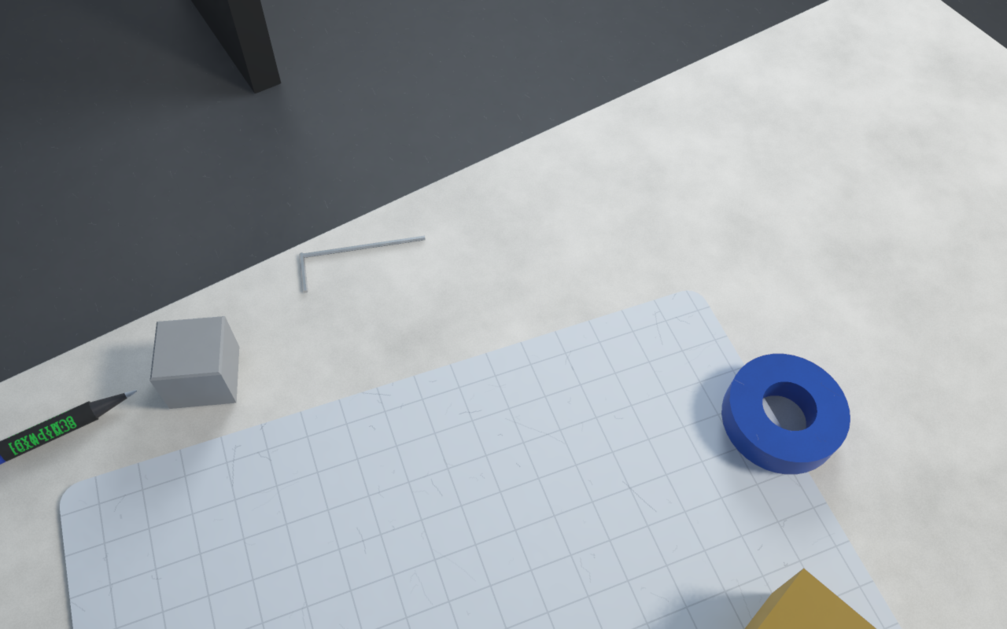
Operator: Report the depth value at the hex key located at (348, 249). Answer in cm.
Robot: 56.3 centimetres
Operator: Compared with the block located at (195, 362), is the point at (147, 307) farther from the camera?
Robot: Yes
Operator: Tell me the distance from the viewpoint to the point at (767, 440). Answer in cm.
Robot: 47.9 centimetres
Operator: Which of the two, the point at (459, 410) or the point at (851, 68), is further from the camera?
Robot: The point at (851, 68)
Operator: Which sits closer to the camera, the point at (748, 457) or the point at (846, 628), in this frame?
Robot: The point at (846, 628)
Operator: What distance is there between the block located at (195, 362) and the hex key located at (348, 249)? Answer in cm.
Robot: 13.4 centimetres
